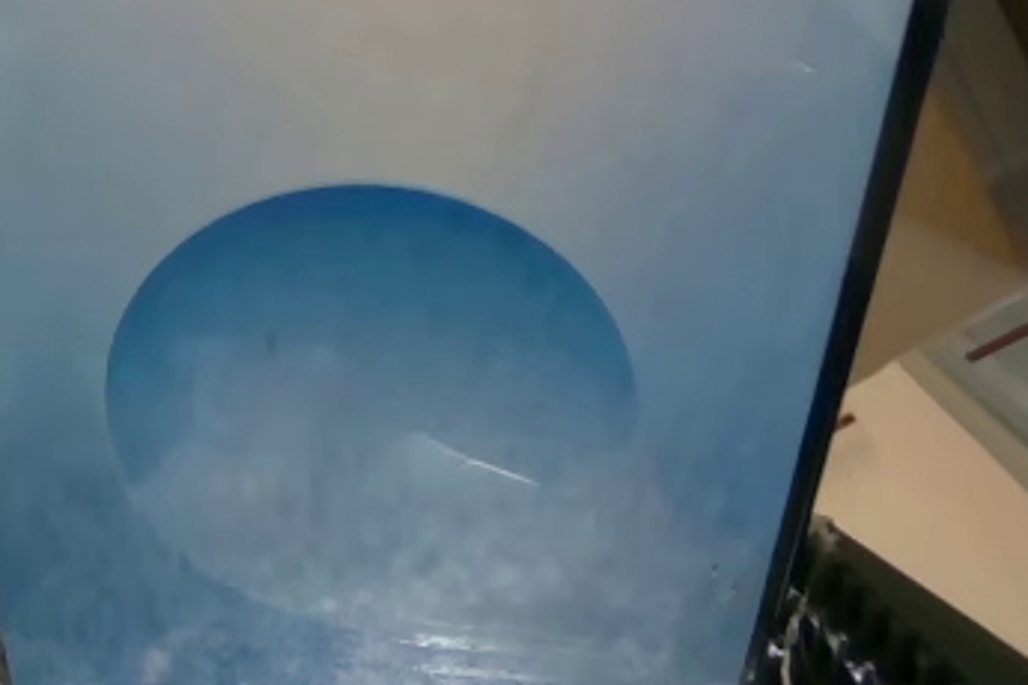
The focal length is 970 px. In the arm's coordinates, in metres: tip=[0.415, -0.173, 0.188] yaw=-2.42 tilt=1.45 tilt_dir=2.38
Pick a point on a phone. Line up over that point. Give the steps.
Phone: pixel (376, 338)
Where the gripper would land: (373, 560)
Error right in the picture ~ 0.016 m
Error up in the picture ~ 0.006 m
Picture right, in the arm's axes = (cos(yaw), sin(yaw)) = (cos(-2.42), sin(-2.42)) = (-0.751, -0.661)
Picture up, in the arm's axes = (-sin(yaw), cos(yaw)) = (0.661, -0.751)
Move = error right * picture right + error up * picture up = 0.016 * (-0.751, -0.661) + 0.006 * (0.661, -0.751) = (-0.008, -0.015) m
Goal = tip + move = (0.415, -0.173) + (-0.008, -0.015) = (0.407, -0.188) m
Distance to move = sqrt((-0.008)**2 + (-0.015)**2) = 0.017 m
Already lined up (within 0.02 m)? 0.017 < 0.02, so yes
